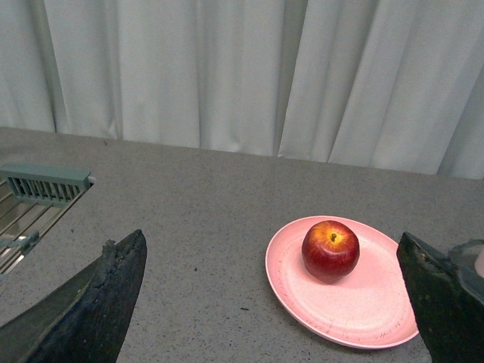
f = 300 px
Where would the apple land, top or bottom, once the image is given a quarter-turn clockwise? bottom
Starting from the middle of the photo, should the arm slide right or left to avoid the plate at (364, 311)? left
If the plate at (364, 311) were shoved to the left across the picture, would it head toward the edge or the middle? the middle
